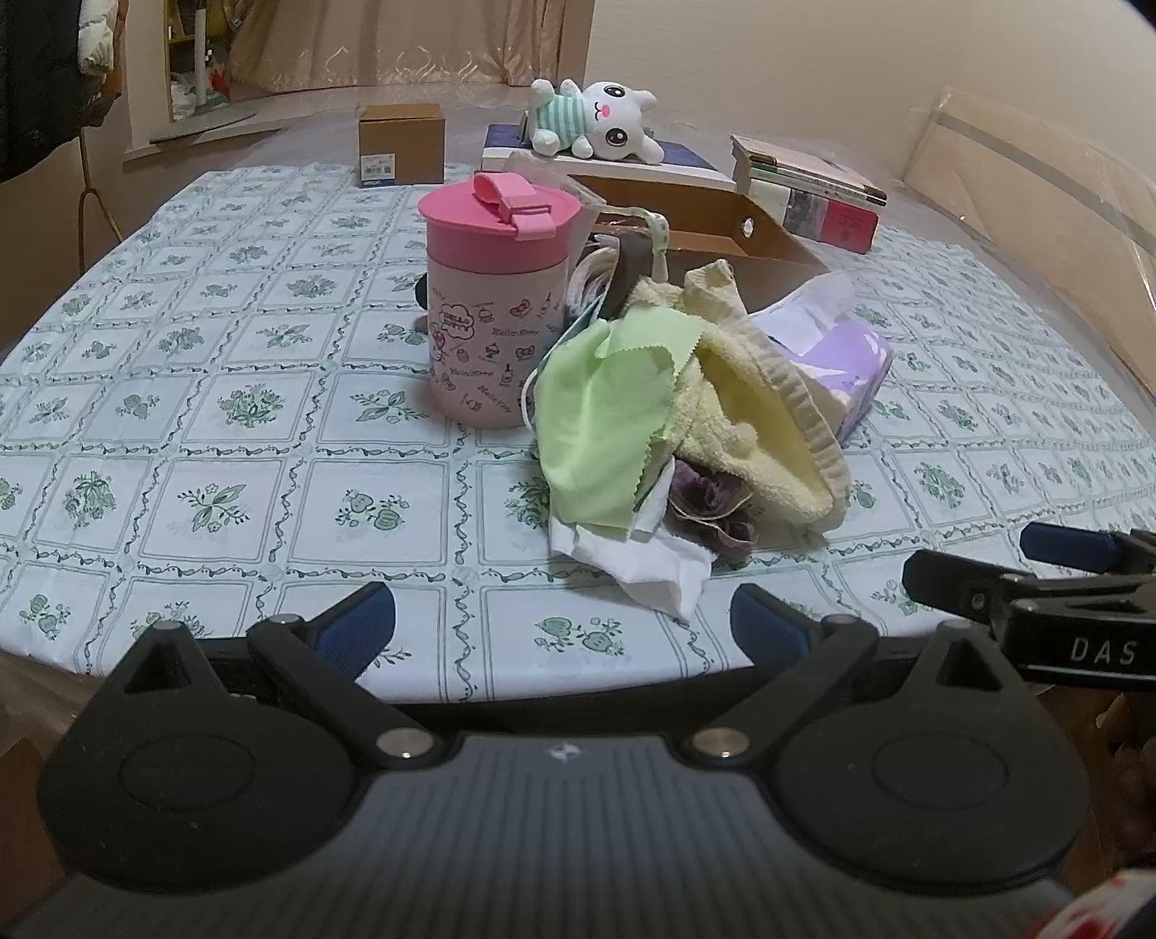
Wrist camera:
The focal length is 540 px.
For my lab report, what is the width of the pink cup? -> It measures about 3.1 inches.
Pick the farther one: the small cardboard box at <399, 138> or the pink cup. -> It would be the small cardboard box.
